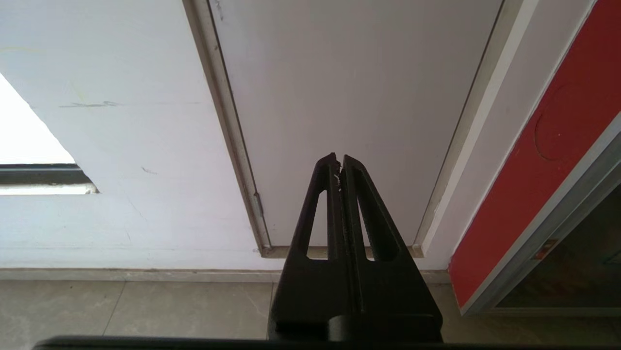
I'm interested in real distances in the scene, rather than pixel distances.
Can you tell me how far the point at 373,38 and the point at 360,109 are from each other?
0.16 m

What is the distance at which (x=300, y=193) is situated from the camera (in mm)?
921

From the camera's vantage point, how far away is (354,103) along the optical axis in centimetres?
70.9

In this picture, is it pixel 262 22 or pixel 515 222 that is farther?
pixel 515 222

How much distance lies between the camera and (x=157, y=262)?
1.20 metres

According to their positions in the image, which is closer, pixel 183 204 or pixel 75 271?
pixel 183 204

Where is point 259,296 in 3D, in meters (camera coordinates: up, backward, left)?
(-0.422, -1.157, 0.183)

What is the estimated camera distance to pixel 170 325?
3.678 ft

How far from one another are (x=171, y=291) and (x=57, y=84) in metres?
0.83

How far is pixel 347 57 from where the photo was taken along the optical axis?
0.63 metres

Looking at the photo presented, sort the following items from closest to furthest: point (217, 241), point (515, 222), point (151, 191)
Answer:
point (515, 222)
point (151, 191)
point (217, 241)

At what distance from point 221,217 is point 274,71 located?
50.0cm

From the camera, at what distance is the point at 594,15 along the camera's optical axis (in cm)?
51.2

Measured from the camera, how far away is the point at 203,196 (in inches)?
35.85

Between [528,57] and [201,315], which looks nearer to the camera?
[528,57]

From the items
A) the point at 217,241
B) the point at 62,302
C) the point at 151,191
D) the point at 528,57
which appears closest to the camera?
the point at 528,57

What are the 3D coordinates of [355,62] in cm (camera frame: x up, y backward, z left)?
(23.7, -64.0, -9.4)

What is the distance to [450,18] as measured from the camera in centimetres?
57.3

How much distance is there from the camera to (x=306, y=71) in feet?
2.16

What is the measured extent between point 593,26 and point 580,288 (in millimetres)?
696

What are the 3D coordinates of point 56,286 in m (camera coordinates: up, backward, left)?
(-0.432, -1.293, 1.036)

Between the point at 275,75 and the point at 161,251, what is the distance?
2.644 ft

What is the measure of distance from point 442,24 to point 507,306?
853 mm
